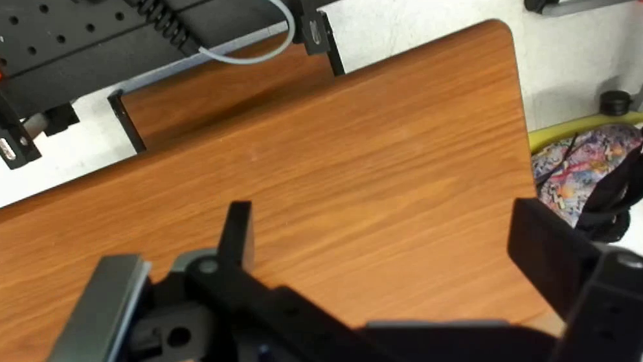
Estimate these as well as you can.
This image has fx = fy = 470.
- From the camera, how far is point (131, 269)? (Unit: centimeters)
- about 10.8 centimeters
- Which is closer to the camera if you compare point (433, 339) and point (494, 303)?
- point (433, 339)
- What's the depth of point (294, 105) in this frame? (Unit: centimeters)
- about 40.7 centimeters
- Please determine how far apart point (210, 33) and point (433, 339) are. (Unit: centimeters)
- about 35.5 centimeters
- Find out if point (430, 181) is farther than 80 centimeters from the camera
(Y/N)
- N
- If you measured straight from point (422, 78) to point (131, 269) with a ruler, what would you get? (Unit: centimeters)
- about 35.1 centimeters
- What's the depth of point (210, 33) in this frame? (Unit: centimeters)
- about 39.3 centimeters
